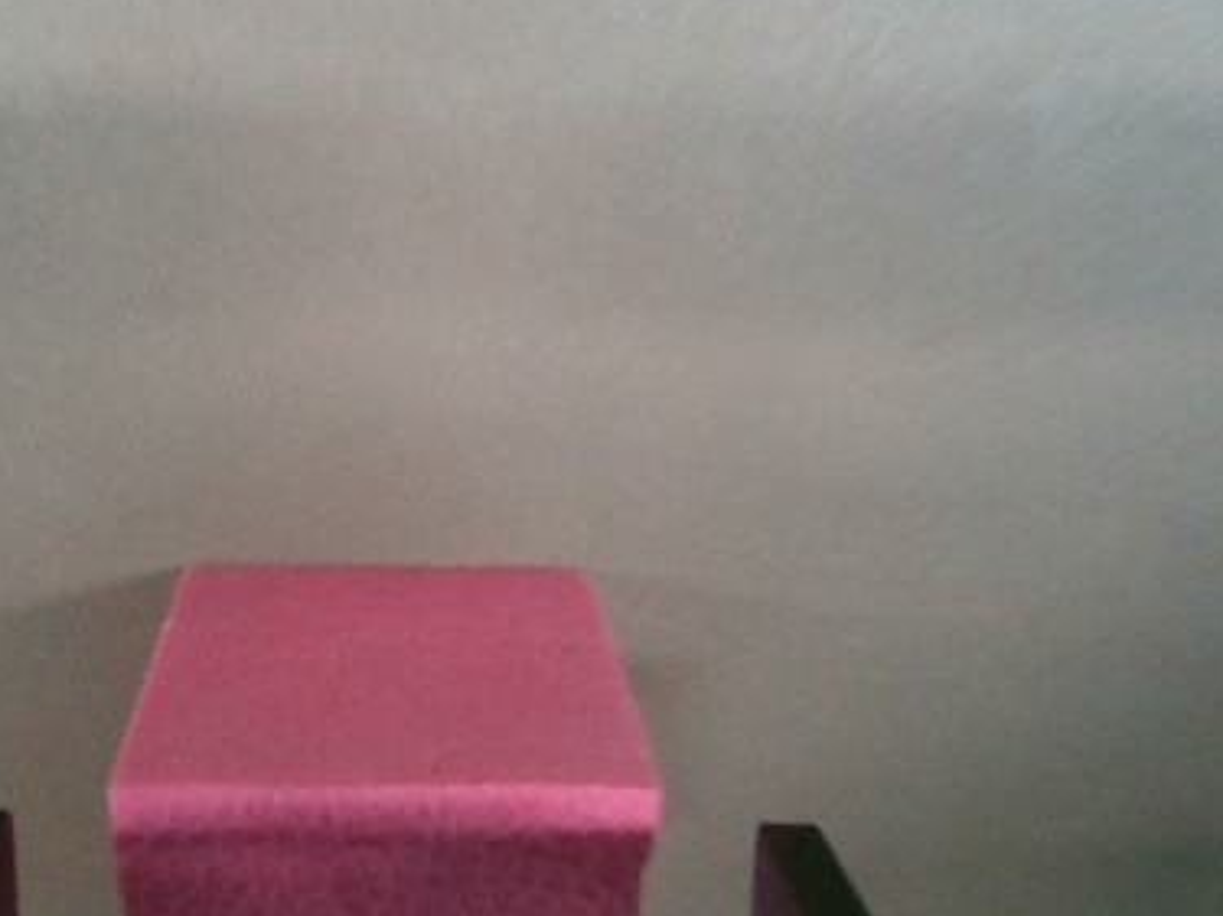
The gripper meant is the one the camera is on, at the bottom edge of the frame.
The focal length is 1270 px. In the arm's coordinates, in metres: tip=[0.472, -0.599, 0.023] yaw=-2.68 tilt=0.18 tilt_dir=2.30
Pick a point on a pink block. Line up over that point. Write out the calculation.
Pink block: at (386, 787)
Where the gripper would land: (387, 889)
Offset right in the picture ≈ 0.001 m
Offset up in the picture ≈ 0.030 m
Picture right, in the arm's axes = (cos(yaw), sin(yaw)) = (cos(-2.68), sin(-2.68)) = (-0.895, -0.445)
Picture up, in the arm's axes = (-sin(yaw), cos(yaw)) = (0.445, -0.895)
Move = offset right * picture right + offset up * picture up = 0.001 * (-0.895, -0.445) + 0.030 * (0.445, -0.895) = (0.012, -0.027) m
Goal = tip + move = (0.472, -0.599) + (0.012, -0.027) = (0.484, -0.626) m
Distance to move = sqrt(0.012^2 + (-0.027)^2) = 0.030 m
Lined up before the move (within 0.02 m)? 0.030 >= 0.02, so no
